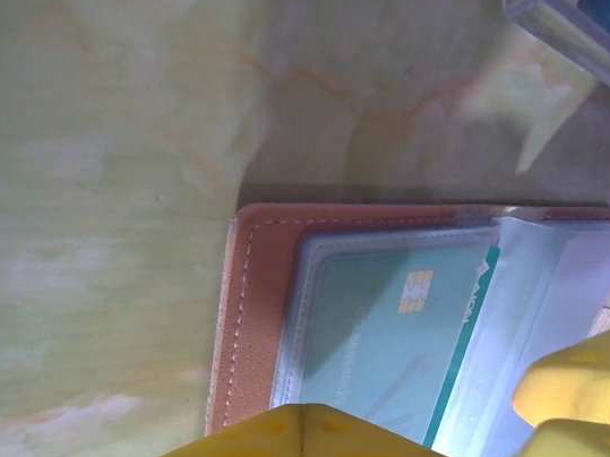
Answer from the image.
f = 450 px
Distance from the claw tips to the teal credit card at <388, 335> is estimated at 1.0 in.
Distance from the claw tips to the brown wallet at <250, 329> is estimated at 0.8 in.
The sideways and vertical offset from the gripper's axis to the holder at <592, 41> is 2.7 in right and 2.6 in up.
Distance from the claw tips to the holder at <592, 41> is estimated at 4.3 in.
